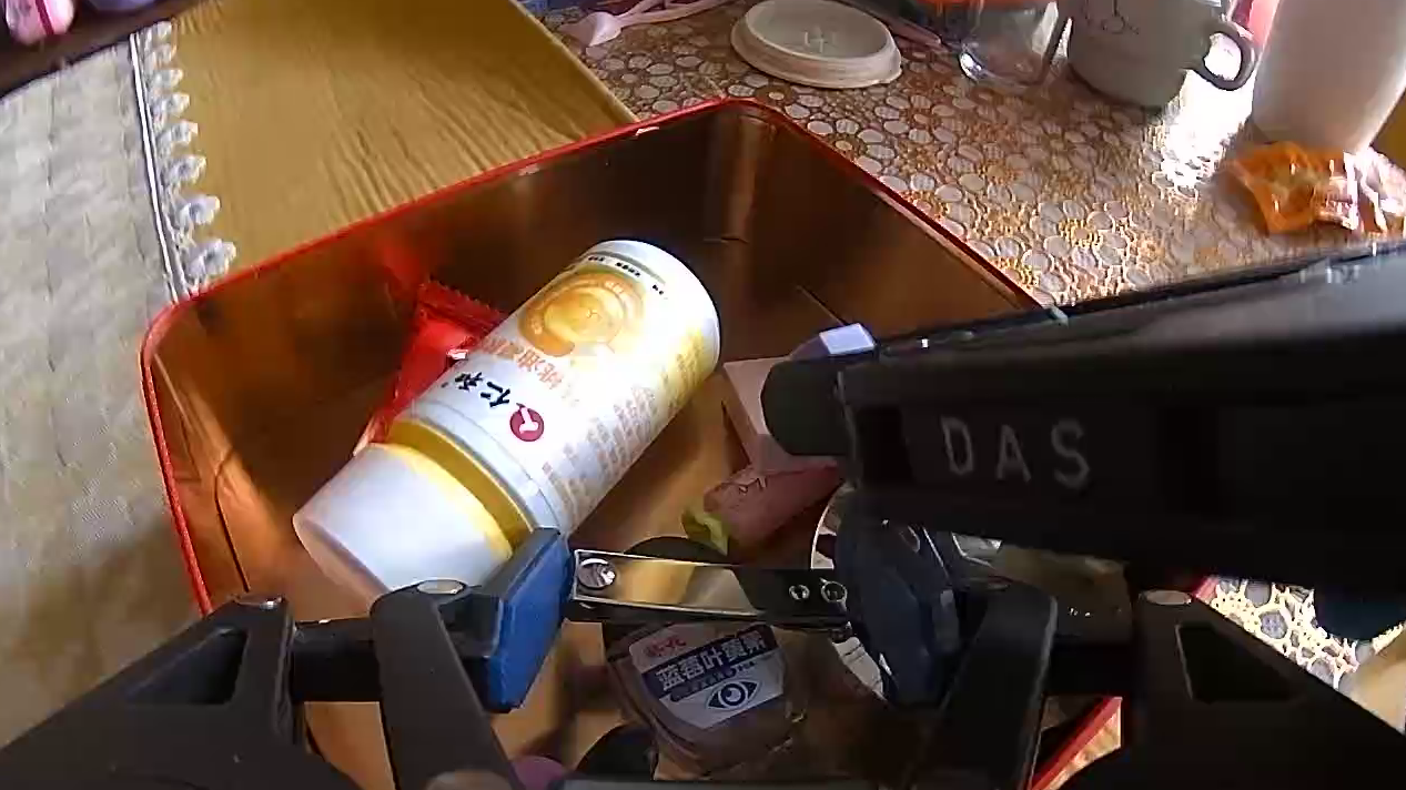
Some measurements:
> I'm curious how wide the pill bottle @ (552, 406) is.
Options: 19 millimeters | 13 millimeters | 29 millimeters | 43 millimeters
43 millimeters
